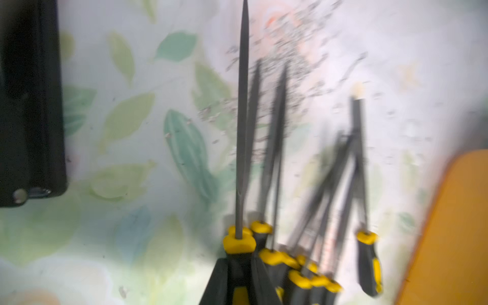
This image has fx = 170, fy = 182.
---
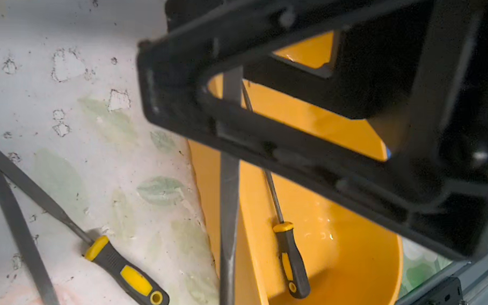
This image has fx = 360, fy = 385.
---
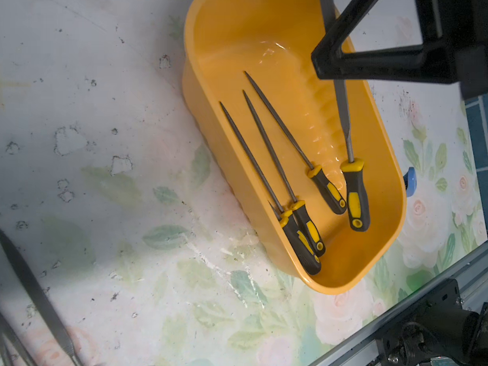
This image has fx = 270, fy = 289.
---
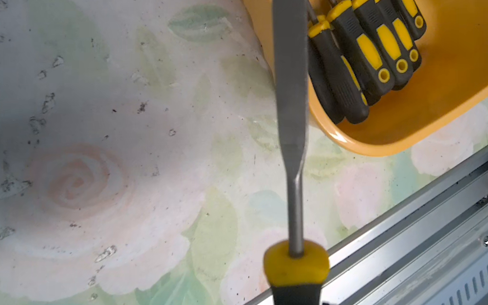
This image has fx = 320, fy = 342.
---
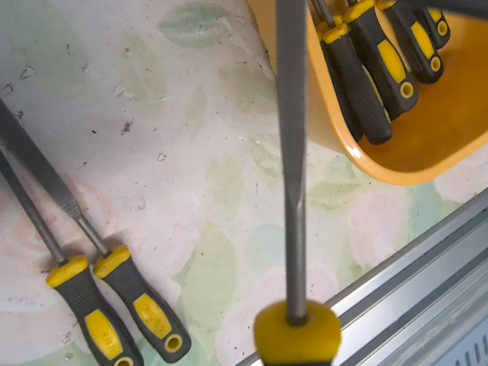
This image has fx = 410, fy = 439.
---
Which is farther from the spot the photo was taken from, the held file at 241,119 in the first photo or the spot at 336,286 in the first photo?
the spot at 336,286 in the first photo
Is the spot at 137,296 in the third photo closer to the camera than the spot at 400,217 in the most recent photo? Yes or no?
yes
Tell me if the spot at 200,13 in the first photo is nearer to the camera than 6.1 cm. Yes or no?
no
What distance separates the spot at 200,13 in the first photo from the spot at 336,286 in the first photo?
about 22.6 cm
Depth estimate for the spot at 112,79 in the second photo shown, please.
about 23.9 cm
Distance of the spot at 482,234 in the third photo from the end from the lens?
about 46.1 cm
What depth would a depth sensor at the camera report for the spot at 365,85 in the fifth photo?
about 19.7 cm
